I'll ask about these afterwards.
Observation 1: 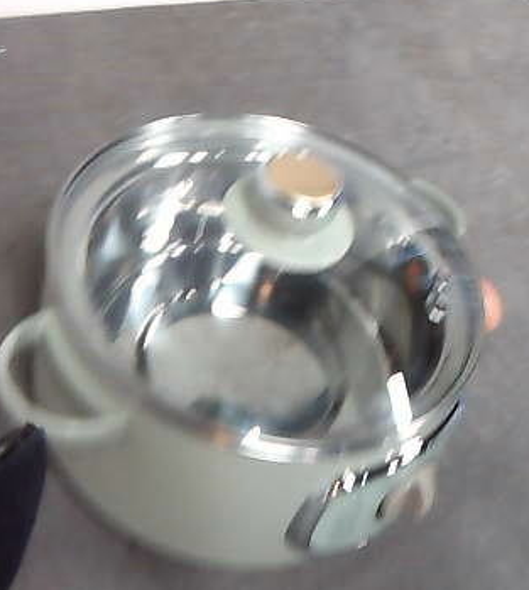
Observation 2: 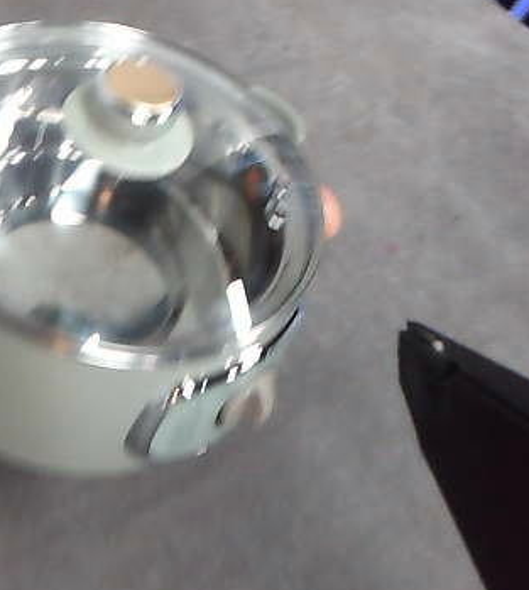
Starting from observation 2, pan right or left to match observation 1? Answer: left
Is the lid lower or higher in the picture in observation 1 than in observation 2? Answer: lower
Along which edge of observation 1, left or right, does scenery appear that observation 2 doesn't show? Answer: left
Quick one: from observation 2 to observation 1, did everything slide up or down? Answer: down
